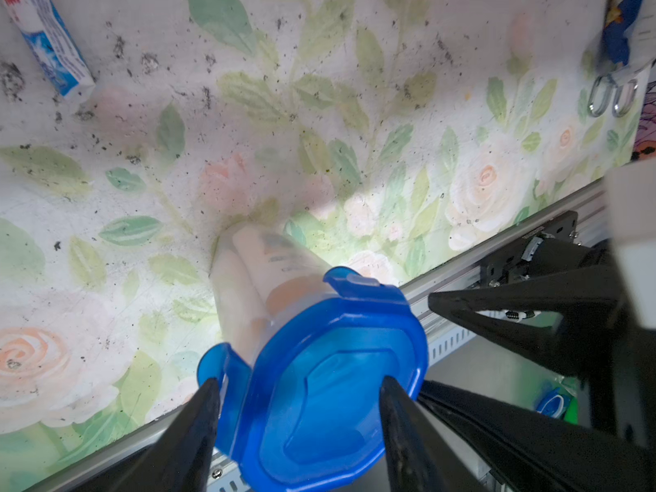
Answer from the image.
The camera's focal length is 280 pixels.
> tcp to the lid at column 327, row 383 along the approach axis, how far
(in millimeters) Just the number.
10
